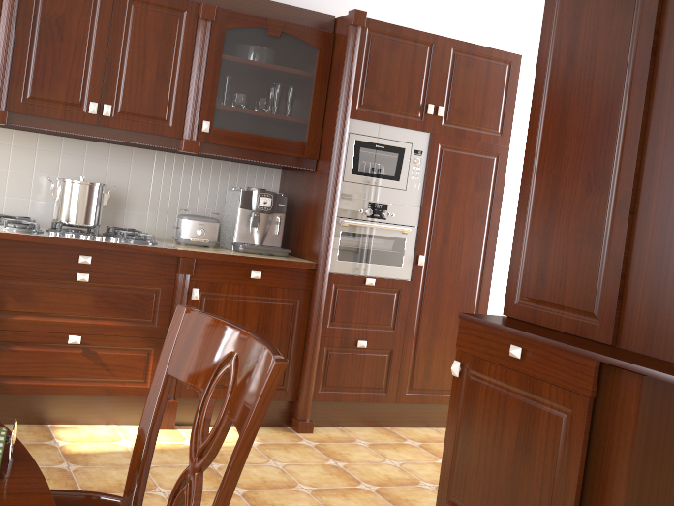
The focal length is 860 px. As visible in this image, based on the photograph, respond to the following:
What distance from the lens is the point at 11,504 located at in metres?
0.86

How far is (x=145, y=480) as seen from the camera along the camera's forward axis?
3.58ft

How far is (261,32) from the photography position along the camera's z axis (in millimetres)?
4030

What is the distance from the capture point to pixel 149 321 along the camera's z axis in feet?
12.5

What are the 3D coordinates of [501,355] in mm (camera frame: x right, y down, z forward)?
(507, 315, 2690)

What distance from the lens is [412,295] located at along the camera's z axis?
4.42 metres

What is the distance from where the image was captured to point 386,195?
4303 millimetres

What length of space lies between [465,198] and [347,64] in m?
0.99

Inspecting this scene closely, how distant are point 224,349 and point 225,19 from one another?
3166mm

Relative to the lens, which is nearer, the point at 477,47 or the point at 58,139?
the point at 58,139

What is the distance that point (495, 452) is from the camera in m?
2.67

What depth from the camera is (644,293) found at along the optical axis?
2452mm

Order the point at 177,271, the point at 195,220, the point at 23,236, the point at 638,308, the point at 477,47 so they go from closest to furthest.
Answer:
the point at 638,308
the point at 23,236
the point at 177,271
the point at 195,220
the point at 477,47

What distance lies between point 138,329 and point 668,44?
96.5 inches

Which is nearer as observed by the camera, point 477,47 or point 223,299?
point 223,299

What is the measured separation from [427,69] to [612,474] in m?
2.52

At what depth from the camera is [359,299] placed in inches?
169

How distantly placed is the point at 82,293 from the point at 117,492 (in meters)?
0.99

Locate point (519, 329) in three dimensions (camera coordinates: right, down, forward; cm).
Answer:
(55, 23, 264)

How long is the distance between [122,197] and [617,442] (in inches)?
109

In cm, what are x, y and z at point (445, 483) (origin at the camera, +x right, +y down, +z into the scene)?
(36, 76, 288)

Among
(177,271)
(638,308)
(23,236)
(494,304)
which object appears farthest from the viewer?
(494,304)

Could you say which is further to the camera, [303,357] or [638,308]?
[303,357]
